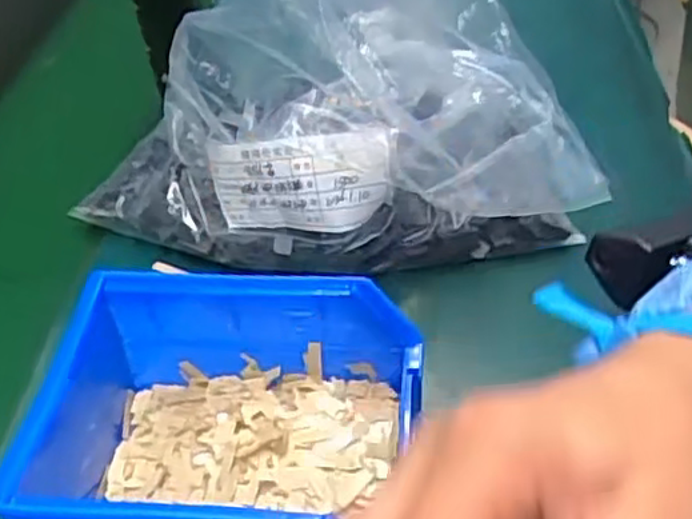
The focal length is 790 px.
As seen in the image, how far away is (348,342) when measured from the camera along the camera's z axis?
348mm

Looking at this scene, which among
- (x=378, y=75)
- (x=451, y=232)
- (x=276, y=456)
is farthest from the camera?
(x=451, y=232)

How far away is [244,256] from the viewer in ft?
1.40

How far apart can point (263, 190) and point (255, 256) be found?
0.125ft

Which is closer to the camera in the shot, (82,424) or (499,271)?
(82,424)

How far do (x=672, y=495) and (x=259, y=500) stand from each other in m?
0.18

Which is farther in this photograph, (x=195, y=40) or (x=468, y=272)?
(x=468, y=272)

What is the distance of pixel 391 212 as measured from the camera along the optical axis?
1.356 feet

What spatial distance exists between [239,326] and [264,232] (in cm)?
8.7

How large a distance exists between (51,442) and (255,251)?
0.437ft

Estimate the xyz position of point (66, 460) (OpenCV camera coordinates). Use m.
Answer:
(-0.117, 0.083, 0.345)

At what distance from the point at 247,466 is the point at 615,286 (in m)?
0.17

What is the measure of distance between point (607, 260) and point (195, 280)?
17.7 cm

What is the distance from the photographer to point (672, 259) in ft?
1.07

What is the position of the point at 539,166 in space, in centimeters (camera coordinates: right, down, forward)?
(9.8, -4.8, 39.5)

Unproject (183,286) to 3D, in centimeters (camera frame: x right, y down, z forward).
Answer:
(-6.7, 1.0, 33.4)

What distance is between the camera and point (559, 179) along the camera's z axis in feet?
1.30

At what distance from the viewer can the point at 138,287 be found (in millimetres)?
336

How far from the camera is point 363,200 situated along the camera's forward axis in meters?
0.39

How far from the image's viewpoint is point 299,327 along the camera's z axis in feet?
1.13

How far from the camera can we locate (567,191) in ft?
1.29

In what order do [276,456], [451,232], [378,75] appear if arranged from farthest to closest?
1. [451,232]
2. [378,75]
3. [276,456]

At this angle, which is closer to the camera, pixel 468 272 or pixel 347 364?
pixel 347 364
